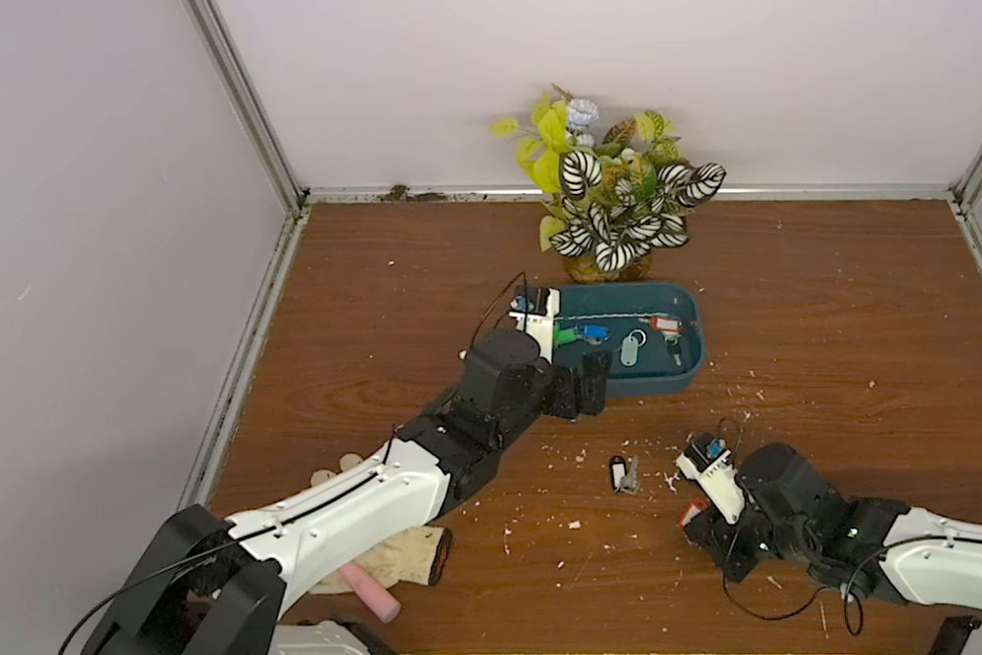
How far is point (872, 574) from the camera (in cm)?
61.1
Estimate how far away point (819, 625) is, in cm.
80.4
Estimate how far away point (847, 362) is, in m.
1.02
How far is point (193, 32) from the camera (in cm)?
98.8
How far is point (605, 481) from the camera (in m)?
0.91
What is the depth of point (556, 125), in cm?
97.7
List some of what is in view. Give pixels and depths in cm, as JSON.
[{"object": "black tag key", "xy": [623, 475], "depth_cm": 91.3}]
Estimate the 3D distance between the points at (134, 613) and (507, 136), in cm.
71.6
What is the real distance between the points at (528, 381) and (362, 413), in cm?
40.9
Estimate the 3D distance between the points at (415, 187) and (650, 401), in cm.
60.5
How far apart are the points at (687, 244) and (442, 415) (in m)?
0.39
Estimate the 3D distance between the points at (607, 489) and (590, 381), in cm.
21.2
